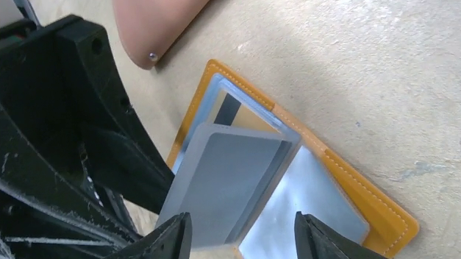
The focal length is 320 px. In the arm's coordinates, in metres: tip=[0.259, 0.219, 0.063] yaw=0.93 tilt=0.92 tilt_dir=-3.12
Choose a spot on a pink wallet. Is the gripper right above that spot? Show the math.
Pink wallet: pixel (159, 6)
Spot straight below the gripper: (293, 209)
Offset right in the picture ≈ -0.096 m
Offset up in the picture ≈ 0.132 m
Picture right, in the arm's axes = (cos(yaw), sin(yaw)) = (cos(0.93), sin(0.93)) = (0.598, 0.802)
Picture up, in the arm's axes = (-sin(yaw), cos(yaw)) = (-0.802, 0.598)
Move = offset right * picture right + offset up * picture up = -0.096 * (0.598, 0.802) + 0.132 * (-0.802, 0.598) = (-0.163, 0.002) m
Goal = tip + move = (0.259, 0.219) + (-0.163, 0.002) = (0.096, 0.221) m
Length of the move = sqrt((-0.163)^2 + 0.002^2) = 0.163 m
Lined up (within 0.02 m)? 0.163 >= 0.02, so no
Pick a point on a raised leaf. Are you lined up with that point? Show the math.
Raised leaf: pixel (232, 177)
Spot straight below the gripper: (293, 209)
Offset right in the picture ≈ -0.019 m
Offset up in the picture ≈ 0.021 m
Picture right, in the arm's axes = (cos(yaw), sin(yaw)) = (cos(0.93), sin(0.93)) = (0.598, 0.802)
Picture up, in the arm's axes = (-sin(yaw), cos(yaw)) = (-0.802, 0.598)
Move = offset right * picture right + offset up * picture up = -0.019 * (0.598, 0.802) + 0.021 * (-0.802, 0.598) = (-0.028, -0.003) m
Goal = tip + move = (0.259, 0.219) + (-0.028, -0.003) = (0.231, 0.216) m
Length of the move = sqrt((-0.028)^2 + (-0.003)^2) = 0.028 m
Lined up (within 0.02 m)? 0.028 >= 0.02, so no
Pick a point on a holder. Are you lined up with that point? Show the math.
Holder: pixel (372, 200)
Spot straight below the gripper: (293, 209)
Offset right in the picture ≈ 0.044 m
Offset up in the picture ≈ 0.011 m
Picture right, in the arm's axes = (cos(yaw), sin(yaw)) = (cos(0.93), sin(0.93)) = (0.598, 0.802)
Picture up, in the arm's axes = (-sin(yaw), cos(yaw)) = (-0.802, 0.598)
Move = offset right * picture right + offset up * picture up = 0.044 * (0.598, 0.802) + 0.011 * (-0.802, 0.598) = (0.017, 0.042) m
Goal = tip + move = (0.259, 0.219) + (0.017, 0.042) = (0.276, 0.261) m
Length of the move = sqrt(0.017^2 + 0.042^2) = 0.045 m
Lined up (within 0.02 m)? 0.045 >= 0.02, so no
